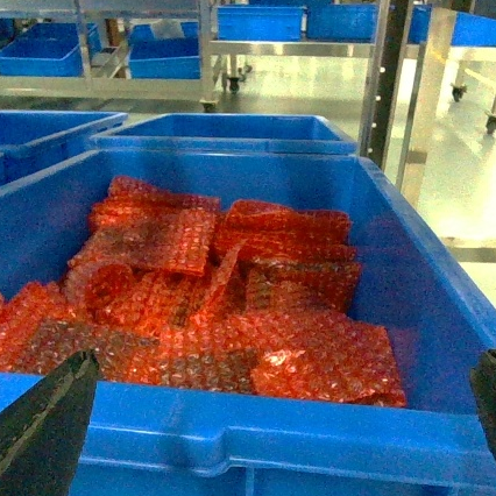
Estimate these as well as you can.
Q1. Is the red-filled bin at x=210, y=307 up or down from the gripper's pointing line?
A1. down

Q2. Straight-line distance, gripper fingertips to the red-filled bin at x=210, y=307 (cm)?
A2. 25.7

